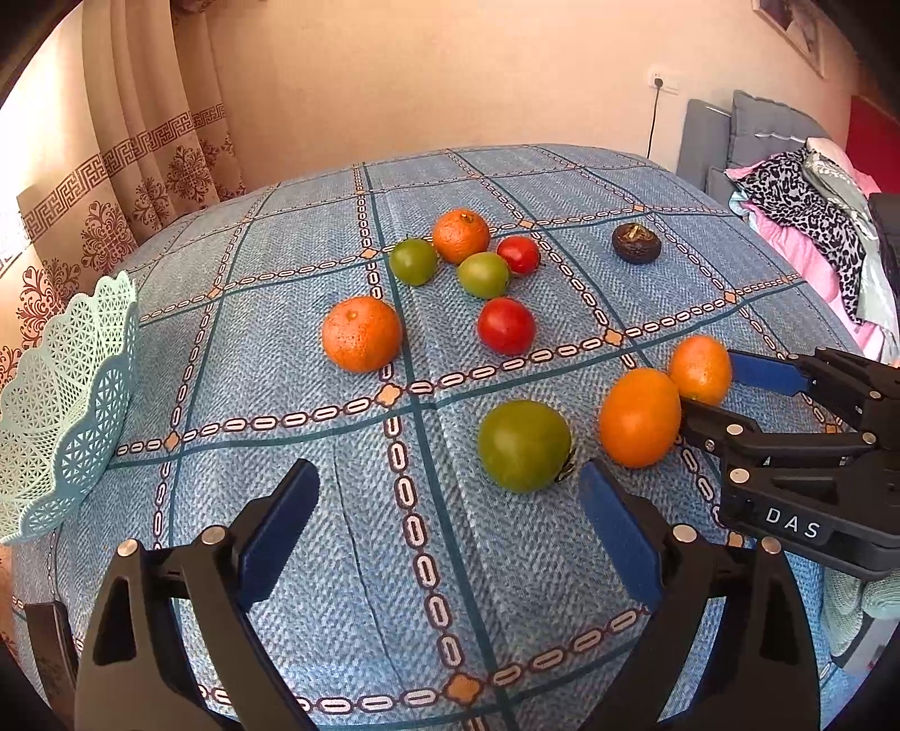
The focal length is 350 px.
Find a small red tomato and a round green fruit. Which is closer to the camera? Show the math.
Small red tomato: pixel (504, 321), depth ≈ 16.1 cm
Round green fruit: pixel (523, 437), depth ≈ 11.4 cm
Compare the depths: 11.4 < 16.1
Closer: round green fruit
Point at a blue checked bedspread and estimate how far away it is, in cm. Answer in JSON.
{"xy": [432, 598], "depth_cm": 10.4}
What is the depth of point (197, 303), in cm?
21.6
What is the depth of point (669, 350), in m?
0.171
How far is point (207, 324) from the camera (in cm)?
19.9
